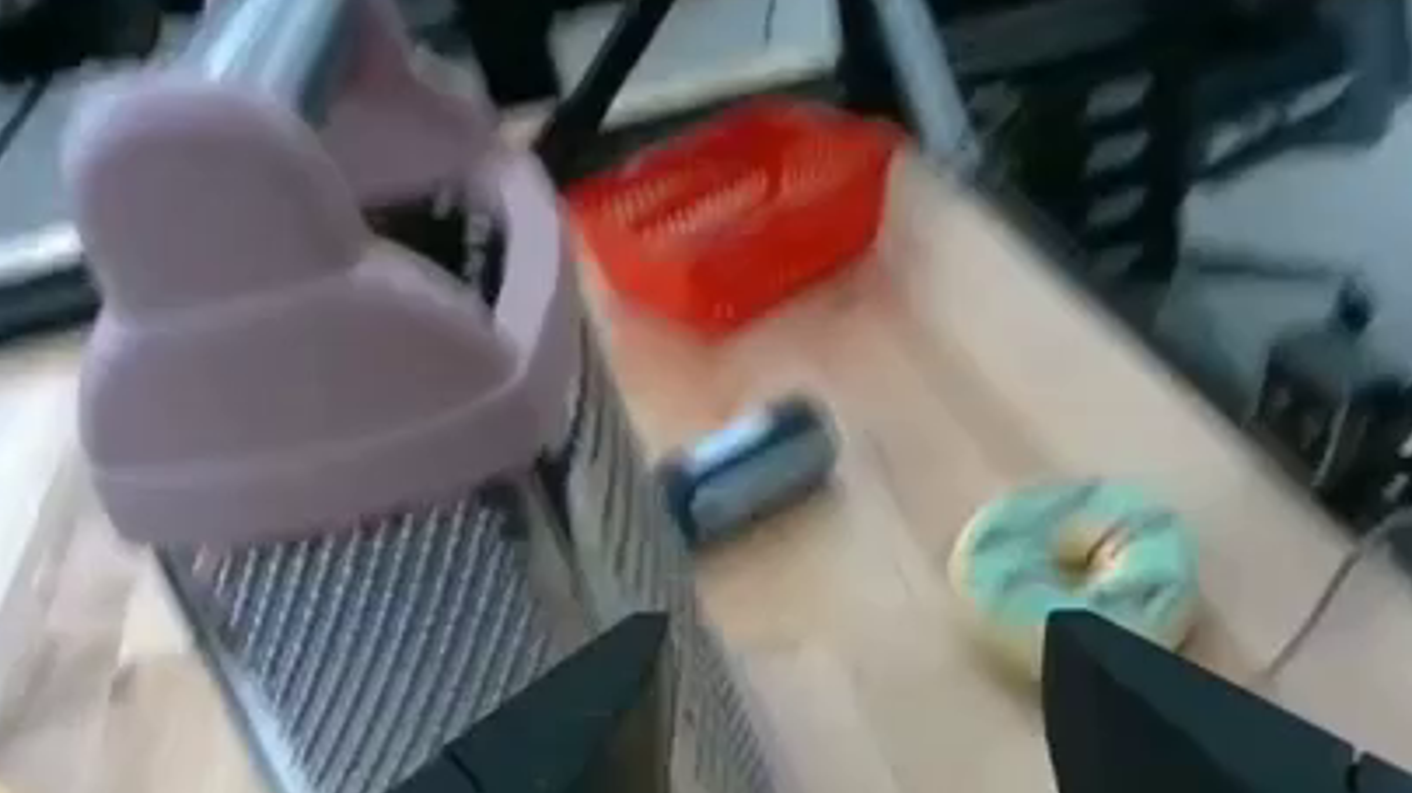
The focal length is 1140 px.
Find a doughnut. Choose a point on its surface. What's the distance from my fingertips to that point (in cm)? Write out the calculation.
Where the fingertips would meet: pixel (866, 652), depth ≈ 11.0 cm
Doughnut: pixel (1074, 546), depth ≈ 37.9 cm
Ahead = object depth - fingertip depth = 37.9 - 11.0 = 26.9 cm
Right of the fingertips ≈ 9.5 cm
Down from the fingertips ≈ 1.2 cm
Total distance = √(ahead² + right² + down²) = √(26.9² + 9.5² + 1.2²) = 28.6 cm
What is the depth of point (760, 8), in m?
0.97
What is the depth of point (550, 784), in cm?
6.9
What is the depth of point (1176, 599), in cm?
35.7
